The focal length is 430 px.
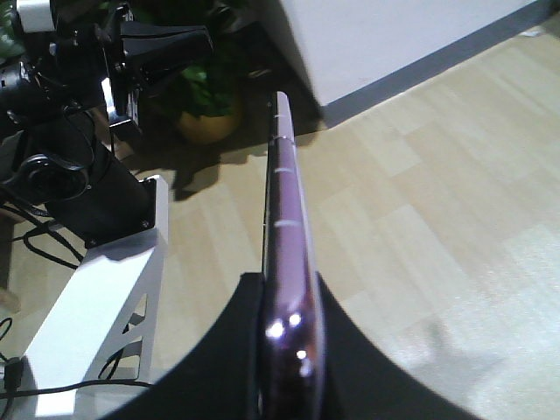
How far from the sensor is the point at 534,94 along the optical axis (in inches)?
57.47

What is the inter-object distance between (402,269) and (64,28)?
3.519 feet

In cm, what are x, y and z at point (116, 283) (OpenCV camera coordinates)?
(-18.1, 9.3, 47.2)

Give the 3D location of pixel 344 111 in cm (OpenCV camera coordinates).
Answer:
(22.0, -31.4, 157.8)

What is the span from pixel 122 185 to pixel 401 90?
52.92 inches

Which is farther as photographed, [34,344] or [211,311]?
[211,311]

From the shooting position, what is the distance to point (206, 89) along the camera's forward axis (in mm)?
1296

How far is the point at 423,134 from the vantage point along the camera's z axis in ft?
4.877

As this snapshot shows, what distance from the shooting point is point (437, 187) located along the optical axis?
1353mm

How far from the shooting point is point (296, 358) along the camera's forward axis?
0.083m

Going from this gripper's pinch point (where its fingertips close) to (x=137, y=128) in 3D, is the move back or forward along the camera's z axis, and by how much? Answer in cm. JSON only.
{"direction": "forward", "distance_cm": 24.6}

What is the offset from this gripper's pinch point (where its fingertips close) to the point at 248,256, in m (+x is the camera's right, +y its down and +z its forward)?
(-0.116, 0.162, 1.282)

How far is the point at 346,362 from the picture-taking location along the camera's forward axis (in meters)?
0.074

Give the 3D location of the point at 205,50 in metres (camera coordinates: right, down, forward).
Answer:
(-0.071, -0.133, 0.391)

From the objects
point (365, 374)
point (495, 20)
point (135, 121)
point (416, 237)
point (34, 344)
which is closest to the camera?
point (365, 374)

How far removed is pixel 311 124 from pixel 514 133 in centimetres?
68.3

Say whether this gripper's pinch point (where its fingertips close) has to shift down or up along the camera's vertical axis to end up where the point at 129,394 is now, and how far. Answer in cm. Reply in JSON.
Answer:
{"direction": "down", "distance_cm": 15.6}

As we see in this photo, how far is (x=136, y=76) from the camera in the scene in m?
0.370

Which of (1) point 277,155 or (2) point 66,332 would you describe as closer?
(1) point 277,155

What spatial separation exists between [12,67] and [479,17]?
59.93 inches

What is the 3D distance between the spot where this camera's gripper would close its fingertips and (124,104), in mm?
297

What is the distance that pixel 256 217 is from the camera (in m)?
1.483

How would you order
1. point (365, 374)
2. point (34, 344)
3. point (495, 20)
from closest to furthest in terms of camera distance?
point (365, 374)
point (34, 344)
point (495, 20)

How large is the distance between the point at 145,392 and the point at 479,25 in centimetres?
172.6

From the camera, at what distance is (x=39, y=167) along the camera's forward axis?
382 mm

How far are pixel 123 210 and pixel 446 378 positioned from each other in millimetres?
904
